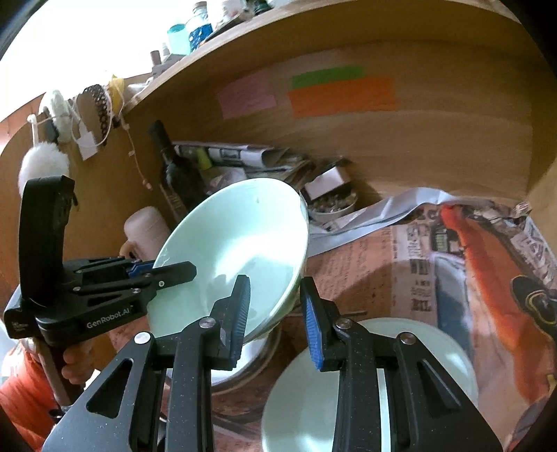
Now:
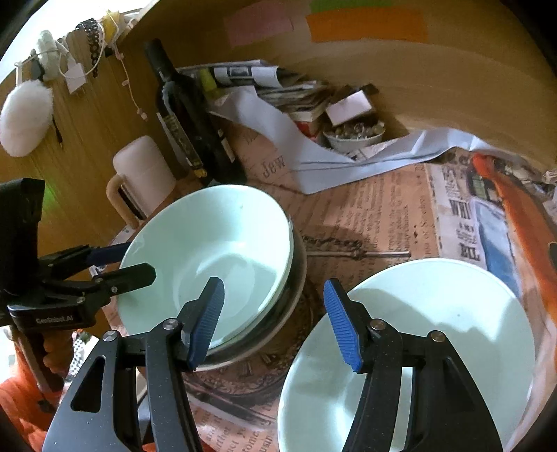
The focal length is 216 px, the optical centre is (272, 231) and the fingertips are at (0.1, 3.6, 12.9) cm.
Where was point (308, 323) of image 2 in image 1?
[284, 366]
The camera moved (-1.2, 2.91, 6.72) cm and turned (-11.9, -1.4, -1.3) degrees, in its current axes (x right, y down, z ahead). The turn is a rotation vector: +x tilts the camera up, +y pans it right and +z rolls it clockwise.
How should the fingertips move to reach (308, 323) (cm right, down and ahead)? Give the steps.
Match in image 1: (284, 366)
Lens distortion: noticeable, but triangulation still works here
Without the rotation = (284, 366) rotated by (11.9, 1.4, 1.3) degrees = (286, 310)
Parallax in x = 286 - 308 = -22 px
Pixels from centre = 286 - 272 = 14 px
Depth = (focal length × move right - pixels from centre × move ahead) / parallax = (216 × (-1.2) - 14 × 6.72) / (-22) = (-259.2 - 94.08) / (-22) = -353.28 / (-22) = 16.1 cm
Right of the camera ≈ 2.9 cm
Down from the camera ≈ 7.4 cm
From the fingertips = (right, down, depth) - fingertips = (2.9, 7.4, 16.1) - (0.1, 3.6, 12.9) = (2.8, 3.8, 3.2) cm
Between the fingers? no
